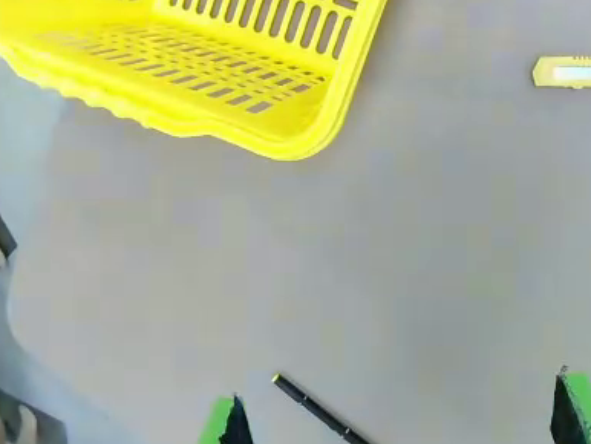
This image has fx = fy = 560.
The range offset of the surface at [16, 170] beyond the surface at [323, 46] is 123.3 centimetres.
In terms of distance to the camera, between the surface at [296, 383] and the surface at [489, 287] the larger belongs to the surface at [296, 383].
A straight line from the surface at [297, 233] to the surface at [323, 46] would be 15.7 centimetres long.
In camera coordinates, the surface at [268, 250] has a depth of 48.3 centimetres.
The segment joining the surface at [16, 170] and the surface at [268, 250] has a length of 149.2 centimetres.
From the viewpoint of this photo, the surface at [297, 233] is 47.2 centimetres away.
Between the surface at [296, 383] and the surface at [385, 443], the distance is 10.4 centimetres.
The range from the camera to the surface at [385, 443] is 50.1 centimetres.
